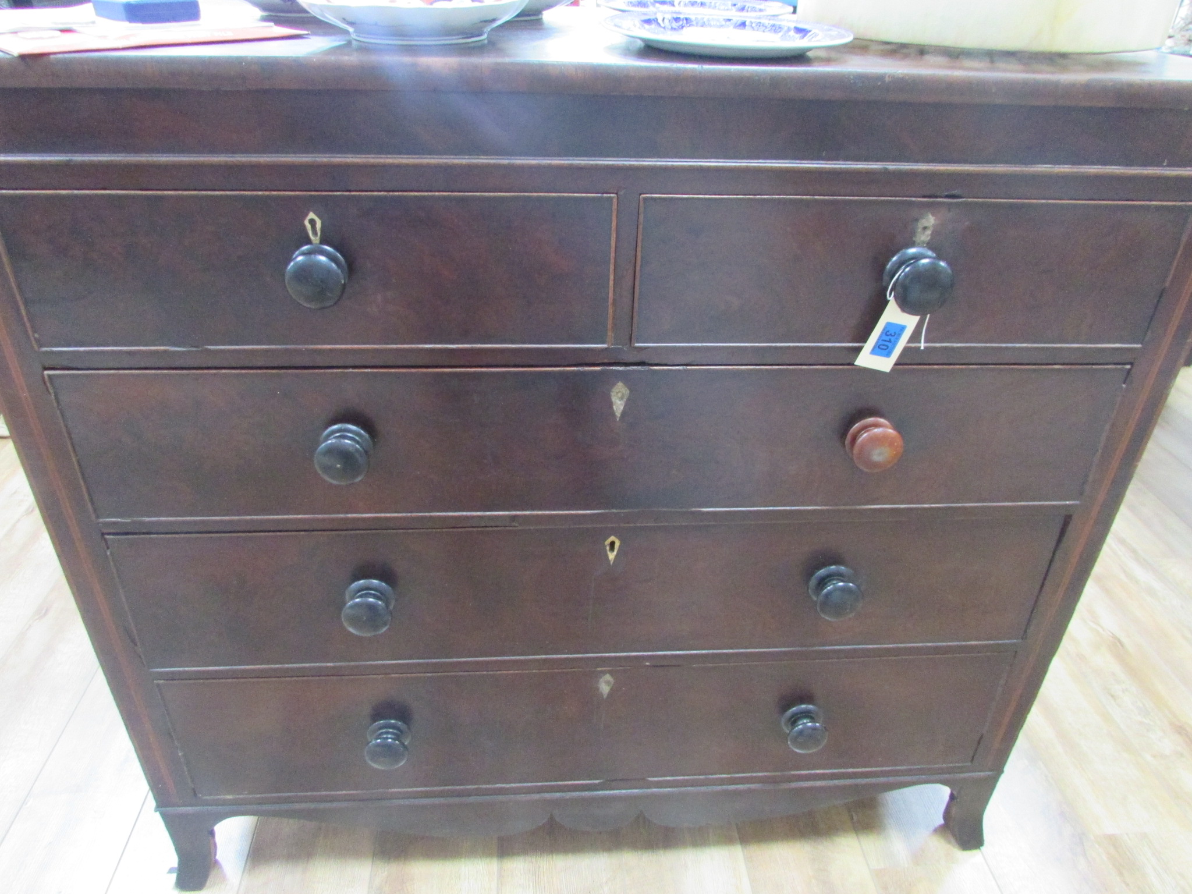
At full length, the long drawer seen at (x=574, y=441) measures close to 36 inches.
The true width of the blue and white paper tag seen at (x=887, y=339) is 1 inch.
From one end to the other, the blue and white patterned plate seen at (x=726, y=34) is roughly 8 inches.
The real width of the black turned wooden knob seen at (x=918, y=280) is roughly 2 inches.
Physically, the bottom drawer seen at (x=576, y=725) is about 35 inches in length.
